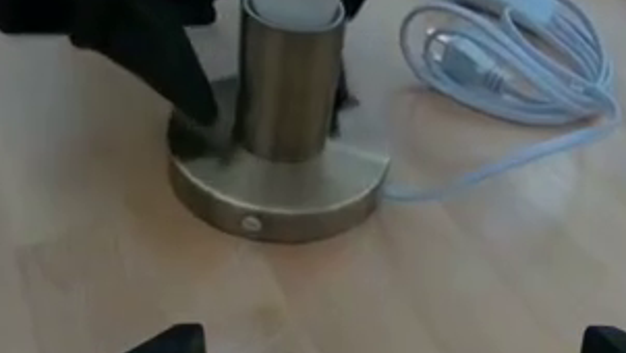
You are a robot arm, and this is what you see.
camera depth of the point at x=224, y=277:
25.6 cm
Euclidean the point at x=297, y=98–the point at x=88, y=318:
11.3 cm
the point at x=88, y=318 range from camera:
23.4 cm
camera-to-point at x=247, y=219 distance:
26.8 cm
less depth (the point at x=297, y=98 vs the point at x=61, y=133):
The point at x=297, y=98
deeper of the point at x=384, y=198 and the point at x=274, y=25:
The point at x=384, y=198
